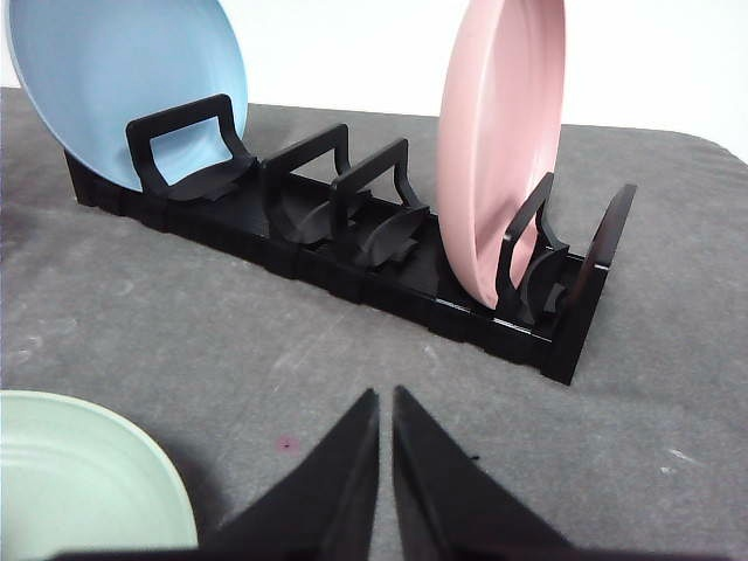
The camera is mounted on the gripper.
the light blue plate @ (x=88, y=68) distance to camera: 38.9 centimeters
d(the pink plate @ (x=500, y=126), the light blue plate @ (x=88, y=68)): 30.1 centimeters
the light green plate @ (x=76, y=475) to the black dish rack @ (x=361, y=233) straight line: 24.4 centimeters
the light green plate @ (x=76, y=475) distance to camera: 22.0 centimeters
